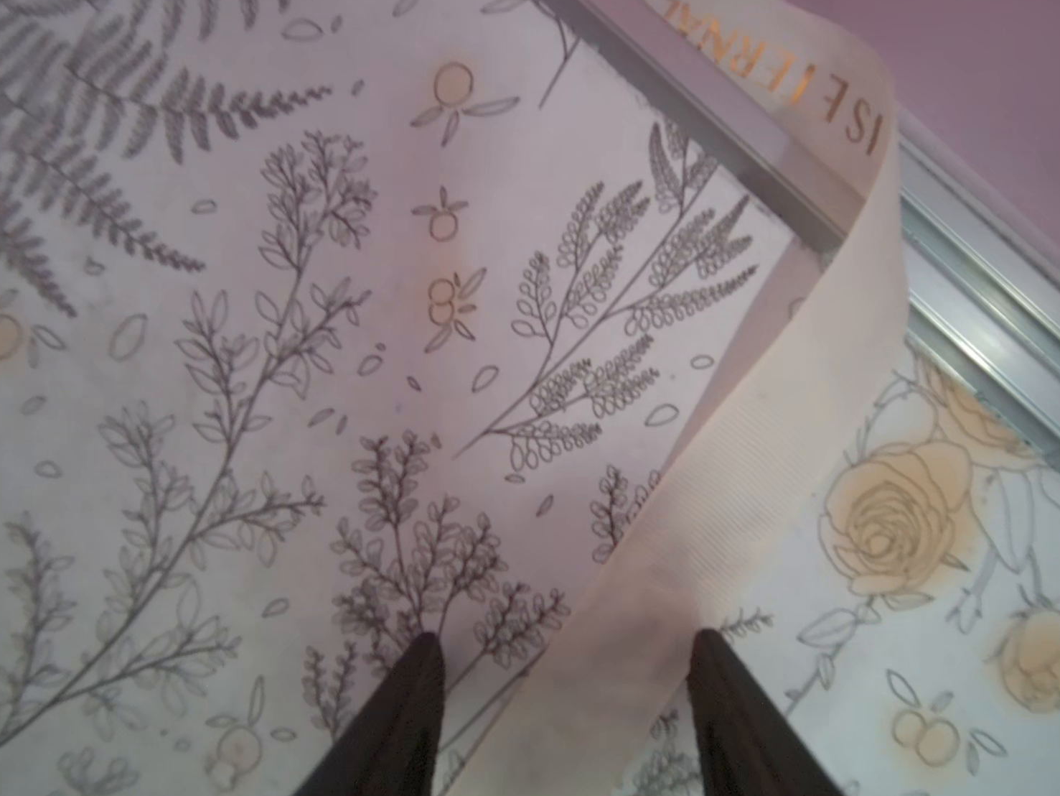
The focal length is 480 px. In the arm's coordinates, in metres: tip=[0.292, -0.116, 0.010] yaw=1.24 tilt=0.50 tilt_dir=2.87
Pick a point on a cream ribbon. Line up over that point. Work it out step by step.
Cream ribbon: at (540, 776)
Going straight down, the gripper lands at: (563, 653)
Error right in the picture: about -0.005 m
Error up in the picture: about -0.023 m
Picture right, in the arm's axes = (cos(yaw), sin(yaw)) = (cos(1.24), sin(1.24)) = (0.325, 0.946)
Picture up, in the arm's axes = (-sin(yaw), cos(yaw)) = (-0.946, 0.325)
Move = error right * picture right + error up * picture up = -0.005 * (0.325, 0.946) + (-0.023) * (-0.946, 0.325) = (0.020, -0.012) m
Target = tip + move = (0.292, -0.116) + (0.020, -0.012) = (0.312, -0.128) m
Distance to move = sqrt(0.020^2 + (-0.012)^2) = 0.023 m
Lined up already (within 0.02 m)? 0.023 >= 0.02, so no
